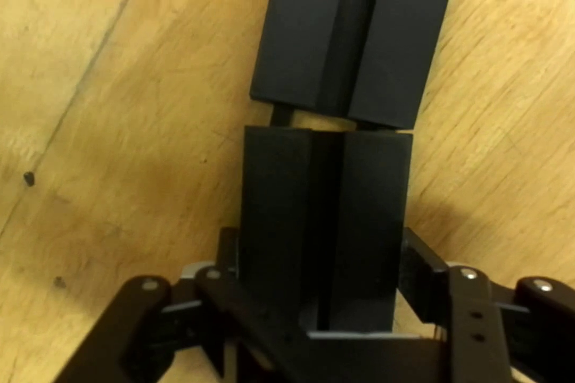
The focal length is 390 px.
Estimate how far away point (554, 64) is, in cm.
15.6
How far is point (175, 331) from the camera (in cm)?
11.4
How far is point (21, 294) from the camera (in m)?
0.177
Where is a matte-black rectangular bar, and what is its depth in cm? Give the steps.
Pixel: (405, 22)
Edges: (363, 50), (429, 67)
Apparent span = sqrt((429 - 363)**2 + (67 - 50)**2) = 68 px
Real span ~ 2.6 cm
Depth = focal length * real span / apparent span = 390 * 2.6 / 68 = 14.9 cm
